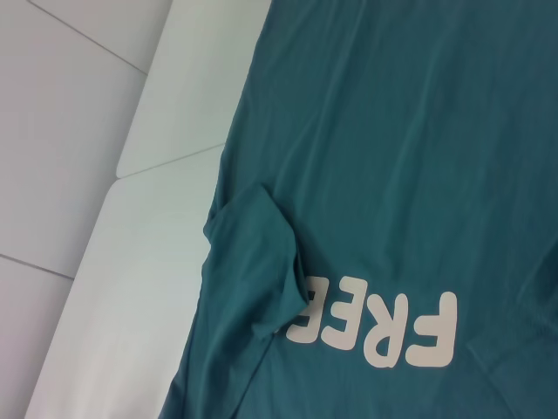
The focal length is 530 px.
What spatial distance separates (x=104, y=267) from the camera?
0.782 m

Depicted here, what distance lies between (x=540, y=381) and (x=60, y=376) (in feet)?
2.180

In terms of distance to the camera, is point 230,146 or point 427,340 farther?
point 230,146

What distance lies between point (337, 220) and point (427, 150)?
93mm

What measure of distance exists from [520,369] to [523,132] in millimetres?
149

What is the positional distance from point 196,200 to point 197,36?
33.9 centimetres

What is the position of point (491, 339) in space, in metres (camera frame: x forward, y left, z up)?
(0.307, -0.119, -0.074)

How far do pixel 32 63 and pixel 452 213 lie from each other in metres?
0.757

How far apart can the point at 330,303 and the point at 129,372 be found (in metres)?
0.309

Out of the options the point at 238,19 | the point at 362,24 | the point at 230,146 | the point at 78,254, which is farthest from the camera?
the point at 78,254

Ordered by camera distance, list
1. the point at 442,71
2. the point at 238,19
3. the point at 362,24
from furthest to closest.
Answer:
the point at 238,19 > the point at 362,24 > the point at 442,71

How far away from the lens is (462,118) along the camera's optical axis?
15.11 inches

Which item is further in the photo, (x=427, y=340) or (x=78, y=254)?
(x=78, y=254)

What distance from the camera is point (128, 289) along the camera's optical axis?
693 mm

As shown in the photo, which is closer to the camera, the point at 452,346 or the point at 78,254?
the point at 452,346

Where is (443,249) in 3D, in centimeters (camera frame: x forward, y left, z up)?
(35.3, -10.6, -2.5)

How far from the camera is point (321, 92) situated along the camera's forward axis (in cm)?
53.1

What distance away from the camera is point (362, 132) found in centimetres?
46.1

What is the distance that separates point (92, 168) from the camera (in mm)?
920

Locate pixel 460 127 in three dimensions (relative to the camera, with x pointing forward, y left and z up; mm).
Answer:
(382, -127, 60)

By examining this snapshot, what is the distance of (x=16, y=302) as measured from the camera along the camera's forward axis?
83.5cm

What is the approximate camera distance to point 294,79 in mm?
578

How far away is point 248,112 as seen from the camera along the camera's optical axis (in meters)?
0.625
